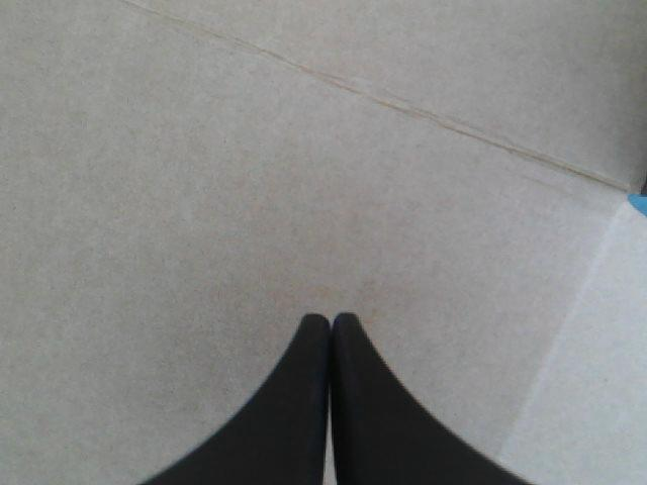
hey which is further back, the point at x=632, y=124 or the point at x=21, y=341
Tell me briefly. The point at x=21, y=341 sits farther back.
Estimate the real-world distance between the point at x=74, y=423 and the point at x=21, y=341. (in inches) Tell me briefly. Best guess: 1.4 inches.
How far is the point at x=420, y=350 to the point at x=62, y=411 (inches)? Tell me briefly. It comes to 5.1 inches.
